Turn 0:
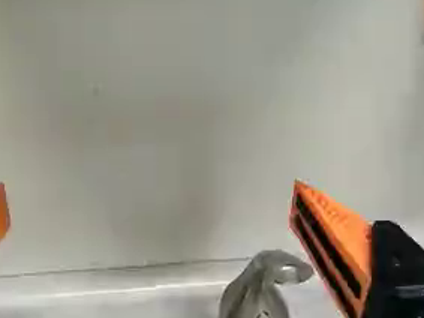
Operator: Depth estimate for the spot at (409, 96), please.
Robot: 31.9 centimeters
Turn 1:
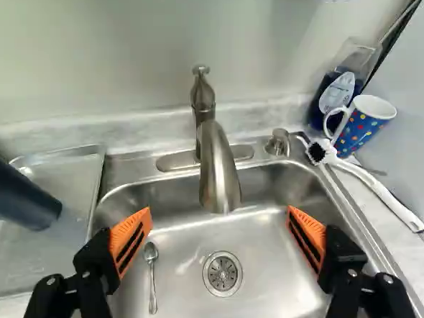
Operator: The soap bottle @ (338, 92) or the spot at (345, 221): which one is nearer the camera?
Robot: the spot at (345, 221)
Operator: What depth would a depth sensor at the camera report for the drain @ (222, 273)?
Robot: 48.4 centimeters
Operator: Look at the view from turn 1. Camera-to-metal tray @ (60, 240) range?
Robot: 33.3 centimeters
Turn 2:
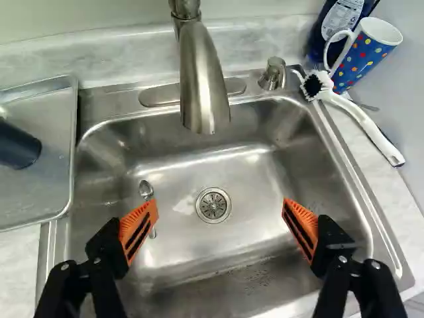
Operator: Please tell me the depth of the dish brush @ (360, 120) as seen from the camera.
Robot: 38.1 centimeters
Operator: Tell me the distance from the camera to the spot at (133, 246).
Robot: 13.4 centimeters
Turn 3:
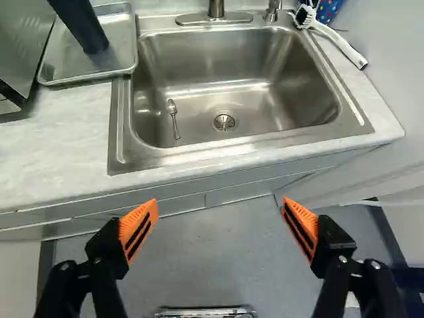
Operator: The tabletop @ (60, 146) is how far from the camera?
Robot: 33.9 centimeters
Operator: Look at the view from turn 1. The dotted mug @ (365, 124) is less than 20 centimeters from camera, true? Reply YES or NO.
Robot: NO
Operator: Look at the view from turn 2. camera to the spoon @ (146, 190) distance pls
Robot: 49.7 centimeters
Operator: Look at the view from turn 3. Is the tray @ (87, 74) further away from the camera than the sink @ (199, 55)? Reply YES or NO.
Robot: NO
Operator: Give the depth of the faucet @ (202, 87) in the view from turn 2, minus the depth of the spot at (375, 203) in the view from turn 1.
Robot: -23.5 centimeters
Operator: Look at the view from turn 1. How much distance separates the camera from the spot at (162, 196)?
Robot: 47.2 centimeters
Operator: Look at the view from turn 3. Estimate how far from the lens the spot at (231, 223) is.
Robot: 114.9 centimeters
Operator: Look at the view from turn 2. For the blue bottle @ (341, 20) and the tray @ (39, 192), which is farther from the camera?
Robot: the blue bottle
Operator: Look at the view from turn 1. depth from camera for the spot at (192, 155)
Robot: 46.2 centimeters
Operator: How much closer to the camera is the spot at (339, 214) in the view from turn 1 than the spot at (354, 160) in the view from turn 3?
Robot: 20.1 centimeters
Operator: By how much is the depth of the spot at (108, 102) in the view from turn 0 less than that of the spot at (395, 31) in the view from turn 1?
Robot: 11.5 centimeters
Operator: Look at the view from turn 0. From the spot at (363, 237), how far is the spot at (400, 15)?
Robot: 19.4 centimeters
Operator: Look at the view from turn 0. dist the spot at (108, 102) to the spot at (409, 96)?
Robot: 24.2 centimeters
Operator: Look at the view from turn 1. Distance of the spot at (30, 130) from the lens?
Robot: 41.1 centimeters
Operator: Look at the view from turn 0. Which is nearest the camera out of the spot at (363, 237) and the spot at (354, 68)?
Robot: the spot at (363, 237)
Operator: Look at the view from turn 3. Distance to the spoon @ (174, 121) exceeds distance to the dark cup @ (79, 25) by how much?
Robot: 24.9 centimeters
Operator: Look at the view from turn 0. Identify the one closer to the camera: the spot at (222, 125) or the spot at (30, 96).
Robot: the spot at (30, 96)
